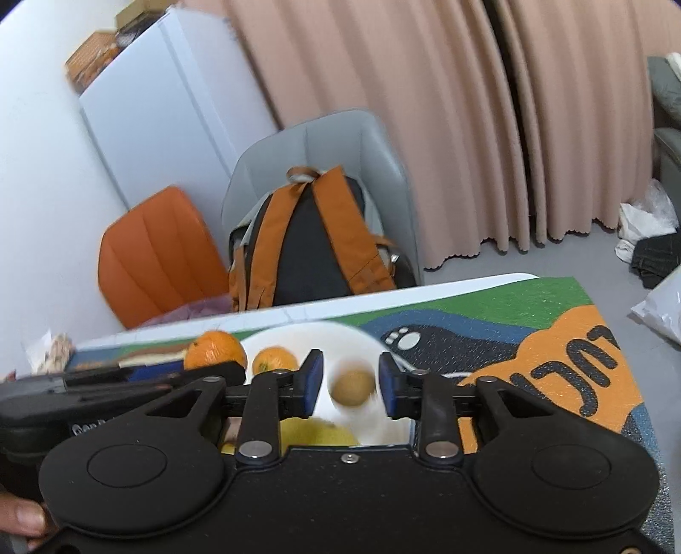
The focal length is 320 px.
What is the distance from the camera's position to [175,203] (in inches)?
34.55

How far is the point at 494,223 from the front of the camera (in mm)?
1374

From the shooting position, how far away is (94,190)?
853 millimetres

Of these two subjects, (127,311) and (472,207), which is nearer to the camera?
(127,311)

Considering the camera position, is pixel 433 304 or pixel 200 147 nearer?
pixel 433 304

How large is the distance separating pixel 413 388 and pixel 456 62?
131.1 cm

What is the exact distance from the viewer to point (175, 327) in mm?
431

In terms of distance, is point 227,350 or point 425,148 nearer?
point 227,350

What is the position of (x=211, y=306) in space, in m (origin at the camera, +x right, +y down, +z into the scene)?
(-0.457, 0.085, 0.981)

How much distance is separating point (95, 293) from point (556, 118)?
186.8cm

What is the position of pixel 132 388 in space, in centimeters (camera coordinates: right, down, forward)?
(-9.0, 4.5, 10.3)

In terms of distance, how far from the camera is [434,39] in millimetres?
924

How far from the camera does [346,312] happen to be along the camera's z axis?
1.079 feet

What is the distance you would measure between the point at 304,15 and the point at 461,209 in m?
1.072

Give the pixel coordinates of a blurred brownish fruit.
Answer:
(352,387)

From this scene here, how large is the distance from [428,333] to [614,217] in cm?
161.6

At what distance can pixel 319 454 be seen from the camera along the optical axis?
5.7 centimetres

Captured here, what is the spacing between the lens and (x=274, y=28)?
37.87 inches
